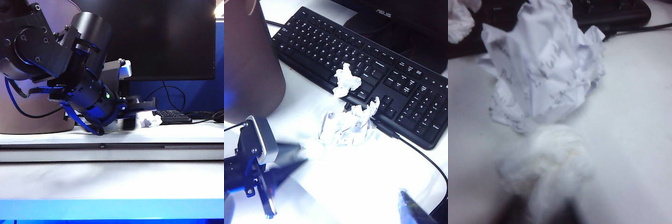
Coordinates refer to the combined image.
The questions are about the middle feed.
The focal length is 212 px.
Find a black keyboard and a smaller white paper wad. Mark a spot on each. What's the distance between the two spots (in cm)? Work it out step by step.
Black keyboard: pixel (407, 98), depth ≈ 42.7 cm
Smaller white paper wad: pixel (346, 81), depth ≈ 42.2 cm
Gap in the image plane ≈ 12.7 cm
Depth gap = 42.7 − 42.2 = 0.5 cm
Total distance = √(gap in the image plane² + depth gap²) = √(12.7² + 0.5²) = 12.7 cm
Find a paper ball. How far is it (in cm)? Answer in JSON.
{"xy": [346, 126], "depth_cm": 42.7}
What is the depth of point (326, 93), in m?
0.48
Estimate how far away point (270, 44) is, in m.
0.37
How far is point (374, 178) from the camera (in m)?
0.39
